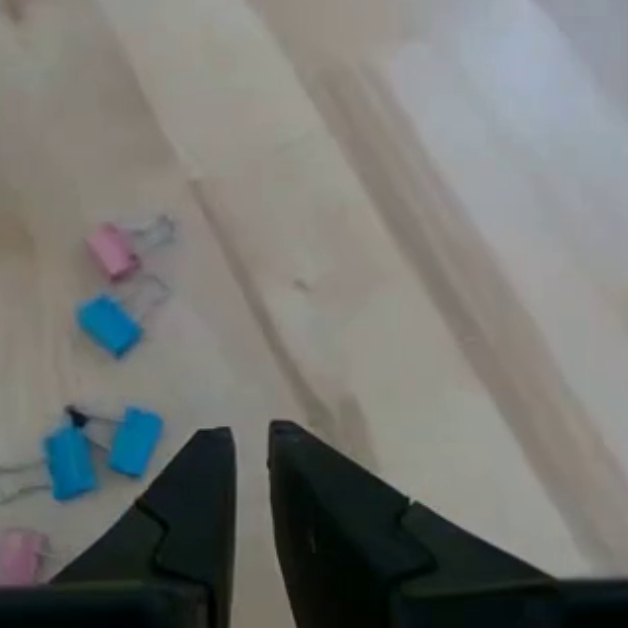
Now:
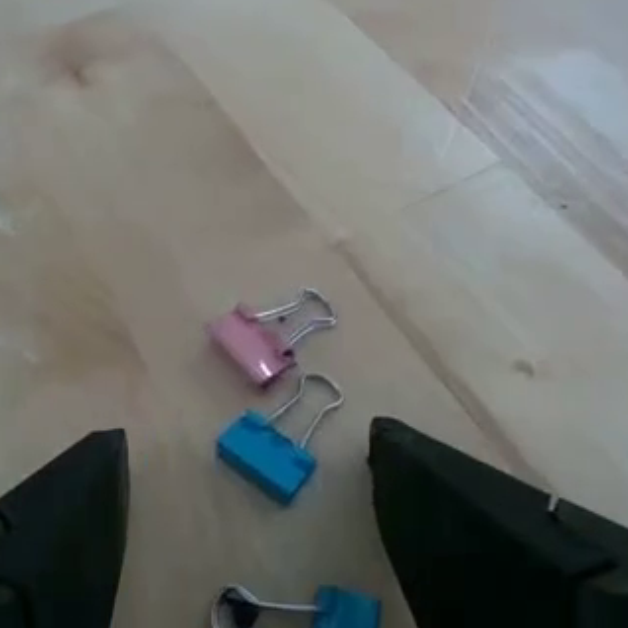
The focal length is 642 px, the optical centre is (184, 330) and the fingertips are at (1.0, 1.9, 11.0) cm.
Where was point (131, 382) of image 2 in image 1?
[26, 266]
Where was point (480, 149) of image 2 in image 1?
[314, 117]
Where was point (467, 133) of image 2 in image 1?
[308, 103]
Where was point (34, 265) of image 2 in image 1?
out of view
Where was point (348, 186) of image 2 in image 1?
[210, 137]
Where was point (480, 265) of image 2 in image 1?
[291, 210]
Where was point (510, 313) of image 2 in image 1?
[302, 247]
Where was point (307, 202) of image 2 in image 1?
[177, 145]
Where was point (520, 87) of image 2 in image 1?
[360, 72]
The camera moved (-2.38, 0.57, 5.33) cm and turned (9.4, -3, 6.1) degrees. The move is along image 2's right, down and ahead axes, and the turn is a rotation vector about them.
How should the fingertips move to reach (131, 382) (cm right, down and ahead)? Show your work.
In image 1: (26, 266)
Lens distortion: small
With the camera's turn undone = (26, 266) rotated by (-9.4, 3, -6.1) degrees = (61, 387)
Shift in x = 61 - 131 = -70 px
Pixels from centre = 61 - 184 = -123 px
Depth = (focal length × move right - pixels from centre × move ahead) / shift = (642 × (-2.38) - (-123) × 5.33) / (-70) = (-1527.96 - (-655.59)) / (-70) = -872.37 / (-70) = 12.5 cm
Right of the camera = (x - centre x) × depth / focal length = (131 - 184) × 12.5 / 642 = -1.0 cm
Down from the camera = (y - centre y) × depth / focal length = (382 - 330) × 12.5 / 642 = 1.0 cm
From the fingertips = (right, down, depth) - fingertips = (-1.0, 1.0, 12.5) - (1.0, 1.9, 11.0) = (-2.0, -0.9, 1.5) cm
Would the fingertips close on that exact spot? no
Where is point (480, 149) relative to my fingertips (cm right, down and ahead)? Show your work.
In image 1: (314, 117)
Lens distortion: small
With the camera's turn undone = (314, 117) rotated by (-9.4, 3, -6.1) degrees = (326, 213)
Shift in x = 326 - 480 = -154 px
Pixels from centre = 326 - 184 = 142 px
Depth = (focal length × move right - pixels from centre × move ahead) / shift = (642 × (-2.38) - 142 × 5.33) / (-154) = (-1527.96 - 756.86) / (-154) = -2284.82 / (-154) = 14.8 cm
Right of the camera = (x - centre x) × depth / focal length = (480 - 184) × 14.8 / 642 = 6.8 cm
Down from the camera = (y - centre y) × depth / focal length = (149 - 330) × 14.8 / 642 = -4.2 cm
From the fingertips = (right, down, depth) - fingertips = (6.8, -4.2, 14.8) - (1.0, 1.9, 11.0) = (5.8, -6.1, 3.8) cm
Would the fingertips close on that exact spot? no
